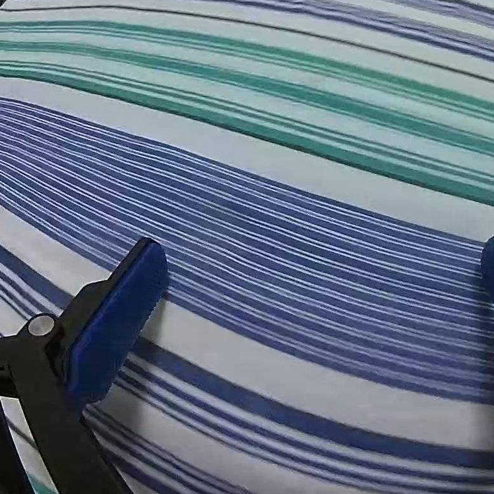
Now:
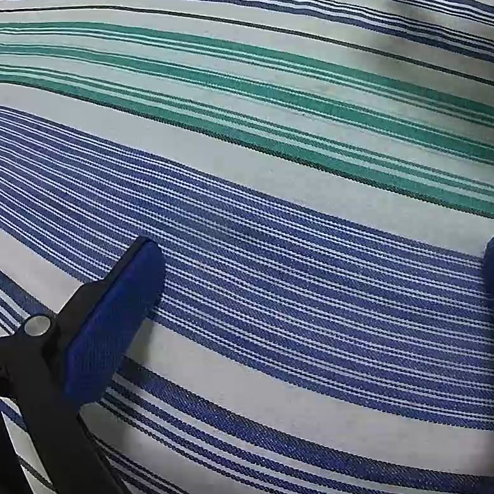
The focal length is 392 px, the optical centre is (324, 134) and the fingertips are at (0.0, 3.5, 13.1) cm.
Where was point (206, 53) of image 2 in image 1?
[206, 49]
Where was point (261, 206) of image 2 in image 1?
[255, 187]
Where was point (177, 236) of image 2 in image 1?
[180, 216]
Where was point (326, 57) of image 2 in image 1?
[320, 52]
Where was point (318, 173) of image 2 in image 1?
[309, 157]
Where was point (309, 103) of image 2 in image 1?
[303, 94]
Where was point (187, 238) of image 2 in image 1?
[189, 218]
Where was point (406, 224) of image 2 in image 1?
[392, 205]
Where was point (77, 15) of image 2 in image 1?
[83, 14]
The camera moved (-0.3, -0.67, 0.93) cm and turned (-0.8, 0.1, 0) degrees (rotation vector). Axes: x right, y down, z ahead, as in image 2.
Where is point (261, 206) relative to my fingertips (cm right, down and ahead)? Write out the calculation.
Same point in image 1: (255, 187)
Lens distortion: small
Corrected for the turn = (255, 187) rotated by (0.8, -0.1, 0) degrees = (254, 181)
Disparity in y = 181 - 206 = -25 px
Pixels from centre = 181 - 134 = 47 px
Depth = (focal length * move down - pixels from centre * move ahead) / disparity = (392 * (-0.67) - 47 * 0.93) / (-25) = (-262.64 - 43.71) / (-25) = -306.35 / (-25) = 12.3 cm
Right of the camera = (x - centre x) * depth / focal length = (261 - 324) * 12.3 / 392 = -2.0 cm
Down from the camera = (y - centre y) * depth / focal length = (206 - 134) * 12.3 / 392 = 2.3 cm
From the fingertips = (right, down, depth) - fingertips = (-2.0, 2.3, 12.3) - (0.0, 3.5, 13.1) = (-2.0, -1.2, -0.8) cm
Between the fingers? maybe
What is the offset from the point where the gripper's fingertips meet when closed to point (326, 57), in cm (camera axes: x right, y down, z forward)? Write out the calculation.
Same point in image 1: (320, 52)
Lens distortion: small
Corrected for the turn = (320, 52) rotated by (0.8, -0.1, 0) degrees = (319, 46)
Disparity in y = 46 - 57 = -11 px
Pixels from centre = 46 - 134 = -88 px
Depth = (focal length * move down - pixels from centre * move ahead) / disparity = (392 * (-0.67) - (-88) * 0.93) / (-11) = (-262.64 - (-81.84)) / (-11) = -180.8 / (-11) = 16.4 cm
Right of the camera = (x - centre x) * depth / focal length = (326 - 324) * 16.4 / 392 = 0.1 cm
Down from the camera = (y - centre y) * depth / focal length = (57 - 134) * 16.4 / 392 = -3.2 cm
From the fingertips = (right, down, depth) - fingertips = (0.1, -3.2, 16.4) - (0.0, 3.5, 13.1) = (0.1, -6.7, 3.3) cm
Between the fingers? no
